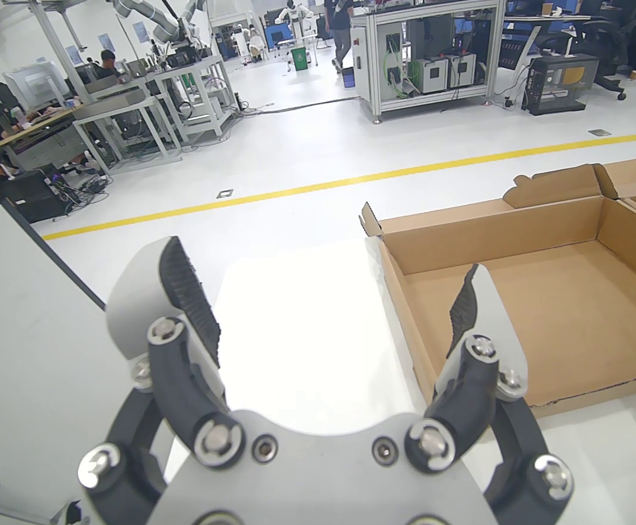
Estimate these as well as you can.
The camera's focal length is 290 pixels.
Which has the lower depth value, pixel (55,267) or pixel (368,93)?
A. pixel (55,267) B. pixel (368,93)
A
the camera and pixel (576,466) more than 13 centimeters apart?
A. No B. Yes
B
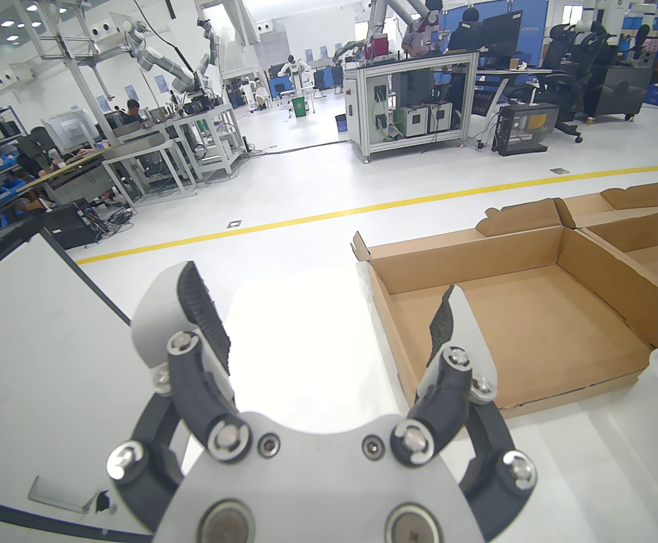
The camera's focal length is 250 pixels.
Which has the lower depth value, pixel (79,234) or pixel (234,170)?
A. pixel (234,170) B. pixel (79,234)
B
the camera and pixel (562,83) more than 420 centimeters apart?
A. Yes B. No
B
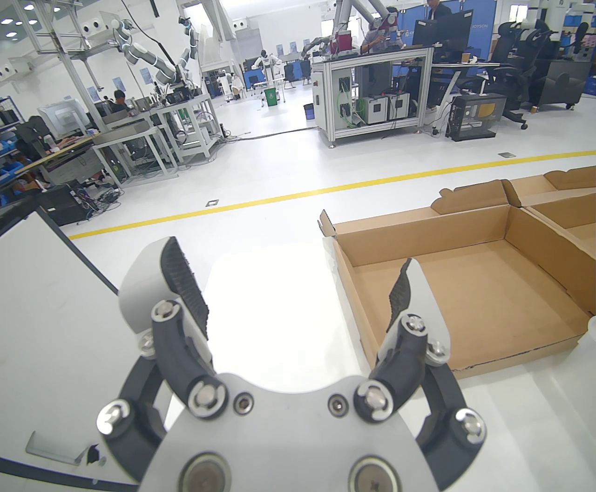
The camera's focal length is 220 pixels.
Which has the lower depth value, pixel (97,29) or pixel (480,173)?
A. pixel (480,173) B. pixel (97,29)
A
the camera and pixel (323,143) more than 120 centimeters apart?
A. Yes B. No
A
